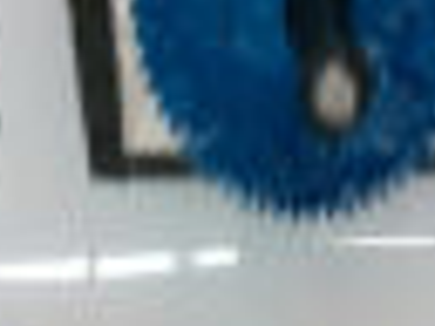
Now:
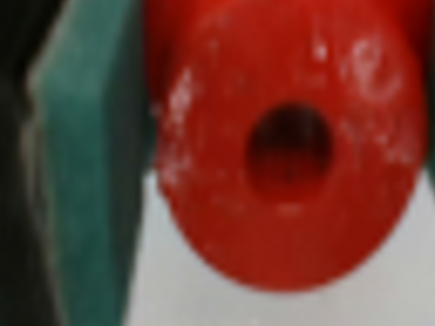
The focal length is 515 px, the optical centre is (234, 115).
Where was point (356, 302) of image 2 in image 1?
[337, 313]
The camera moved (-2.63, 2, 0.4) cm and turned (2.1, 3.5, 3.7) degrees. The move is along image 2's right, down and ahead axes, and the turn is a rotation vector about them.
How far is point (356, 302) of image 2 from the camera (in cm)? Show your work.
Same point in image 1: (337, 313)
Lens distortion: too large to triangulate
Depth ≈ 37.3 cm
